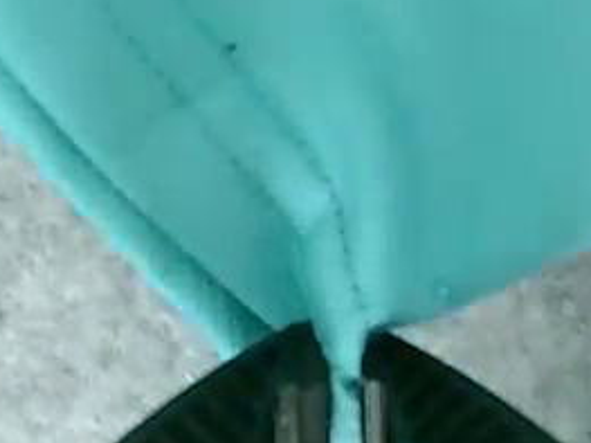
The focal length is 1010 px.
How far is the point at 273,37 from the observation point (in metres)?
0.136

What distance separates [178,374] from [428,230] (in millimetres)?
56

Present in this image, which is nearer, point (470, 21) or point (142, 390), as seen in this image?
point (470, 21)

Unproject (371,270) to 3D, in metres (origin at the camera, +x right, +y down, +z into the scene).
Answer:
(0.011, 0.007, 0.151)

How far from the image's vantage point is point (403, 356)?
0.409 feet

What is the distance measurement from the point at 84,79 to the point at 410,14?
1.74 inches

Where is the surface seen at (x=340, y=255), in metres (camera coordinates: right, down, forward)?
(0.007, 0.005, 0.149)

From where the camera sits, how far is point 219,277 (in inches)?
6.01

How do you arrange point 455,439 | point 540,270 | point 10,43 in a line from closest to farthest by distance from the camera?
point 455,439
point 10,43
point 540,270

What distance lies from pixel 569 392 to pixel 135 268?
8.4cm

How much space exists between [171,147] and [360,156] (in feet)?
0.087

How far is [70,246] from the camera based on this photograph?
165 mm

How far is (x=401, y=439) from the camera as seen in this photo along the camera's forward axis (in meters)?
0.113

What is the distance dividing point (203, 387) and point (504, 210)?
0.056m

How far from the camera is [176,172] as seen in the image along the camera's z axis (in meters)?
0.145

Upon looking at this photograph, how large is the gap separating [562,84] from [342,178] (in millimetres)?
34

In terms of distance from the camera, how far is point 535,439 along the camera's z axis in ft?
0.342

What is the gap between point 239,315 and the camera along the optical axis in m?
0.157

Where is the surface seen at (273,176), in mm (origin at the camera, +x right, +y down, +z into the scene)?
(-3, -6, 146)

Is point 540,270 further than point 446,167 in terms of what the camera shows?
Yes

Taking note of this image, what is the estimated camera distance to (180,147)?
0.144 metres

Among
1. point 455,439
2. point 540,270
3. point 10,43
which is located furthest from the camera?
point 540,270

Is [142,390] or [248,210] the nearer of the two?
[248,210]
